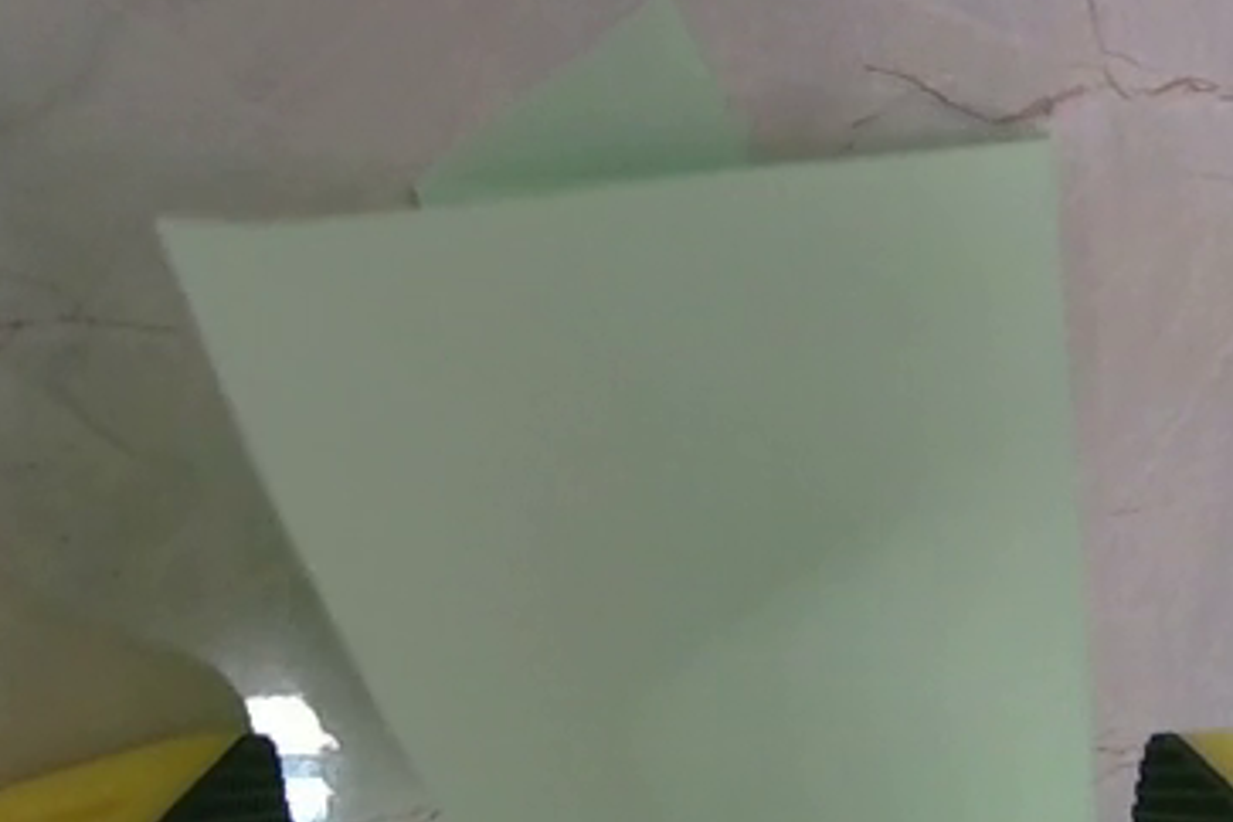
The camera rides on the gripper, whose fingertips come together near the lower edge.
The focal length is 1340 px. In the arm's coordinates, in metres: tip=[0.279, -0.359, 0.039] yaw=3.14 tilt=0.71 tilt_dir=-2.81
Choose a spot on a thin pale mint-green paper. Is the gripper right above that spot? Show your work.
Thin pale mint-green paper: at (667, 480)
Spot straight below the gripper: (563, 695)
Gap right in the picture ≈ 0.011 m
Gap up in the picture ≈ 0.016 m
Picture right, in the arm's axes = (cos(yaw), sin(yaw)) = (cos(3.14), sin(3.14)) = (-1.000, 0.002)
Picture up, in the arm's axes = (-sin(yaw), cos(yaw)) = (-0.002, -1.000)
Move = gap right × picture right + gap up × picture up = 0.011 × (-1.000, 0.002) + 0.016 × (-0.002, -1.000) = (-0.011, -0.016) m
Goal = tip + move = (0.279, -0.359) + (-0.011, -0.016) = (0.268, -0.375) m
Length of the move = √((-0.011)² + (-0.016)²) = 0.019 m
Lined up (within 0.02 m)? 0.019 < 0.02, so yes
